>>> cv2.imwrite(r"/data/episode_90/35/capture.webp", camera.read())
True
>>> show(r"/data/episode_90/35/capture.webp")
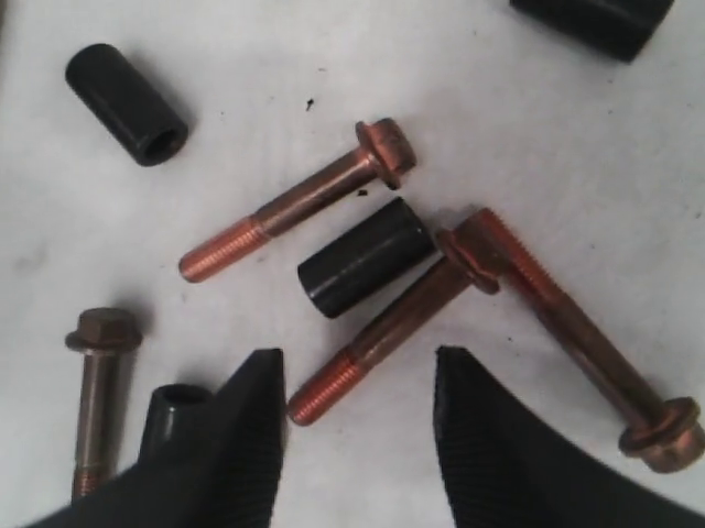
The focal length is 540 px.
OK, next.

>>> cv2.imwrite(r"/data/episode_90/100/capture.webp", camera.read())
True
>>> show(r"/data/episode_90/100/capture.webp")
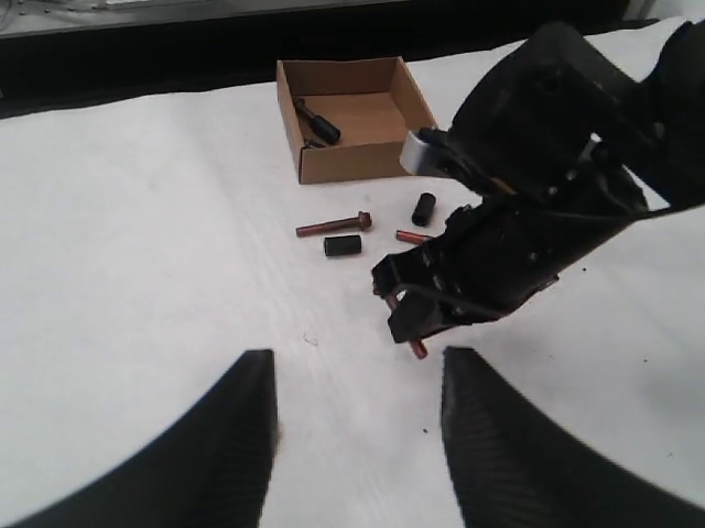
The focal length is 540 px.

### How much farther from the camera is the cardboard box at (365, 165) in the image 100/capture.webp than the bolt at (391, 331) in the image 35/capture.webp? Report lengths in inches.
16.3

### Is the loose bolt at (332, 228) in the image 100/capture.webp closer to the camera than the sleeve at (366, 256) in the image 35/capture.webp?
no

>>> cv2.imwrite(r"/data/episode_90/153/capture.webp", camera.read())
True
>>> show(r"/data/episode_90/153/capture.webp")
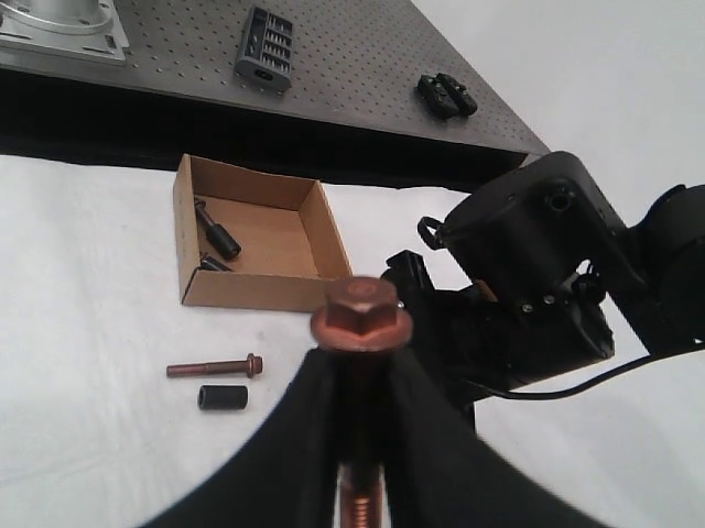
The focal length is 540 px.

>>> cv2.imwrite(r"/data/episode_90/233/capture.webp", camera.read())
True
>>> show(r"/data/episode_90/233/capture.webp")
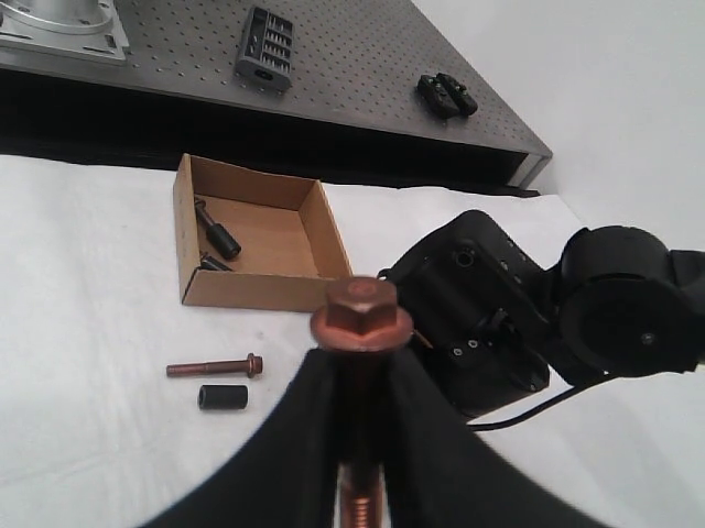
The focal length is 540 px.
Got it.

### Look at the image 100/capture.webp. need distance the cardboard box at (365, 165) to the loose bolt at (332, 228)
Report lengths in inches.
3.3

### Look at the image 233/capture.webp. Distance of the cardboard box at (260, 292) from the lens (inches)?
18.8

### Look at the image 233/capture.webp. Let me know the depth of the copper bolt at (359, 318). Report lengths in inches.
3.9

